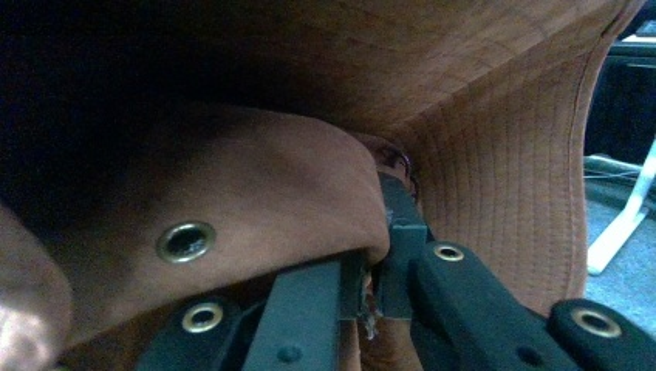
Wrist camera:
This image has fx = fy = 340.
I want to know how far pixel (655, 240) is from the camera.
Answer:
1.284 m
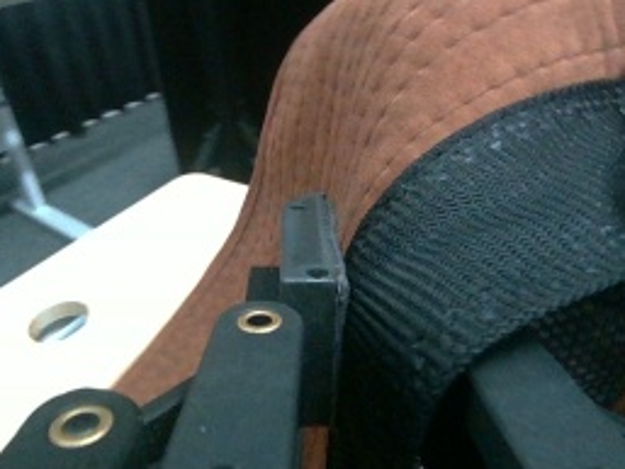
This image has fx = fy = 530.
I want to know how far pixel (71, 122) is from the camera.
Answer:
2.152 m
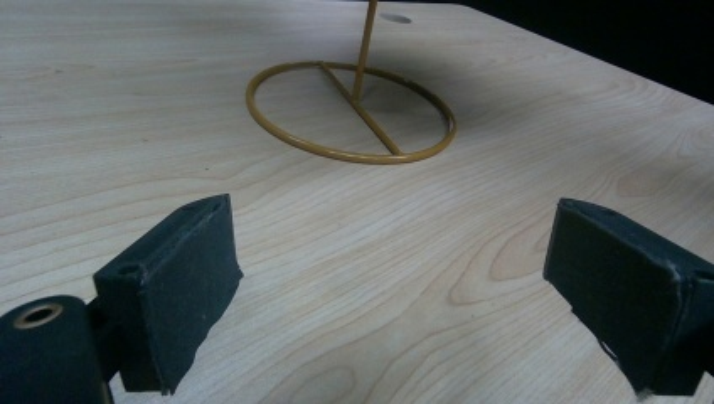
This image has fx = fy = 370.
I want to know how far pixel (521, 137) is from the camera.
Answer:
0.299 m
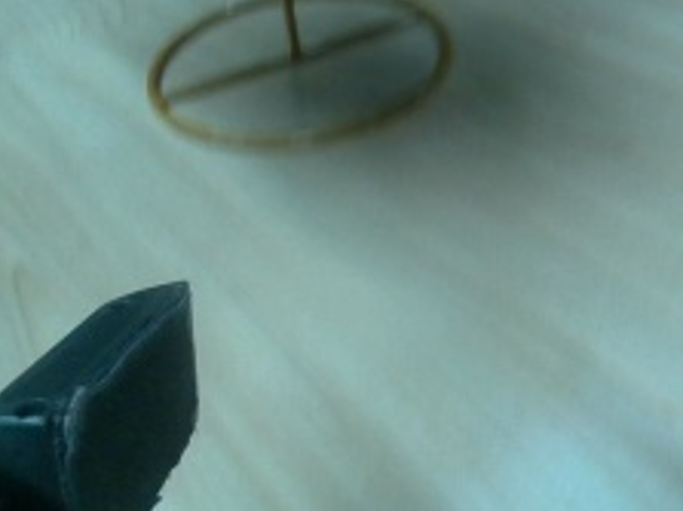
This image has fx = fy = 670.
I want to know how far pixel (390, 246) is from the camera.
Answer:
0.252 m
